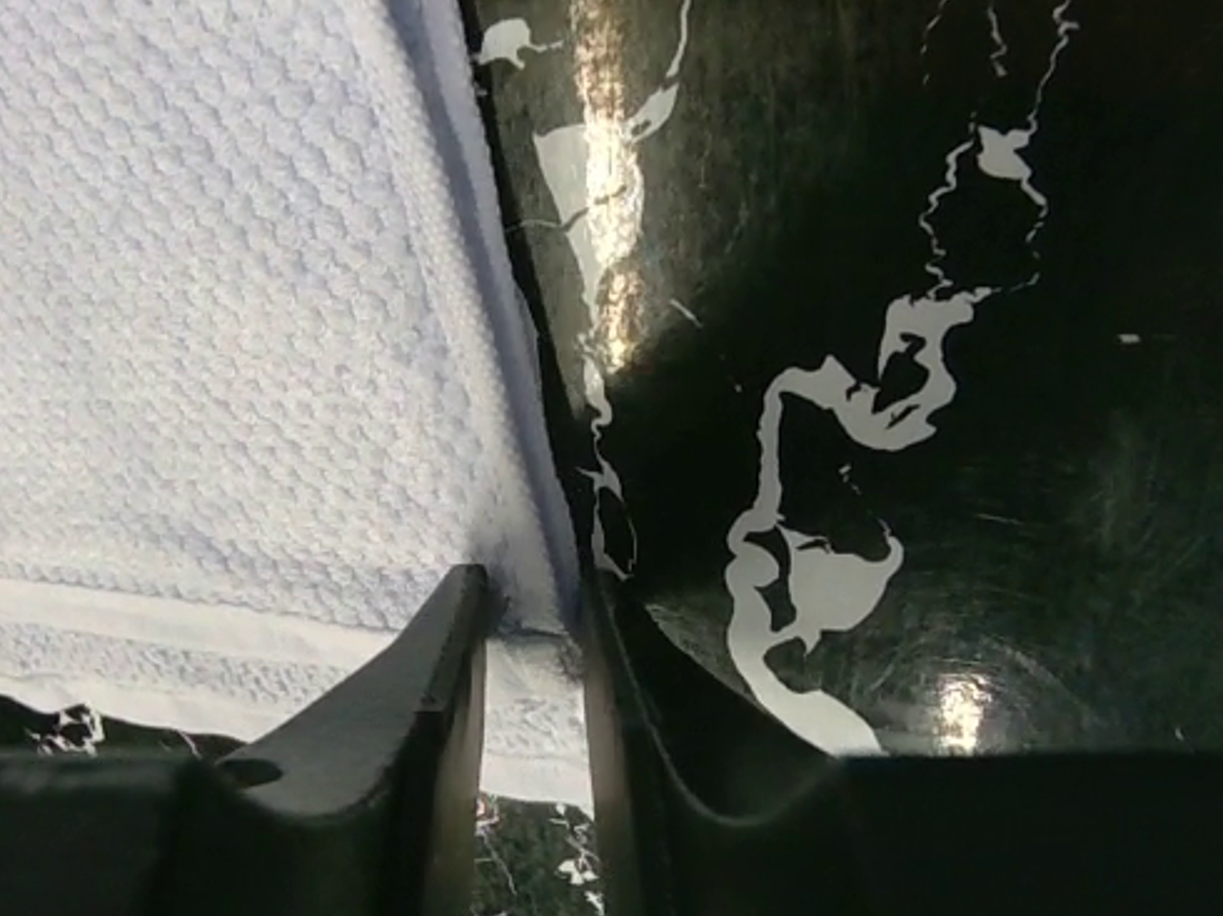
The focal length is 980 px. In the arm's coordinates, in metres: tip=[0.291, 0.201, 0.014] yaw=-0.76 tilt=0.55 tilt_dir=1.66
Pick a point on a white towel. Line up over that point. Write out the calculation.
White towel: at (138, 393)
Where the gripper would land: (533, 590)
Error right in the image ≈ -0.072 m
Error up in the image ≈ 0.021 m
Image right, in the arm's axes = (cos(yaw), sin(yaw)) = (cos(-0.76), sin(-0.76)) = (0.725, -0.689)
Image up, in the arm's axes = (-sin(yaw), cos(yaw)) = (0.689, 0.725)
Move = error right × image right + error up × image up = -0.072 × (0.725, -0.689) + 0.021 × (0.689, 0.725) = (-0.038, 0.065) m
Target = tip + move = (0.291, 0.201) + (-0.038, 0.065) = (0.253, 0.266) m
Length of the move = √((-0.038)² + 0.065²) = 0.075 m
Lined up already (within 0.02 m)? 0.075 ≥ 0.02, so no
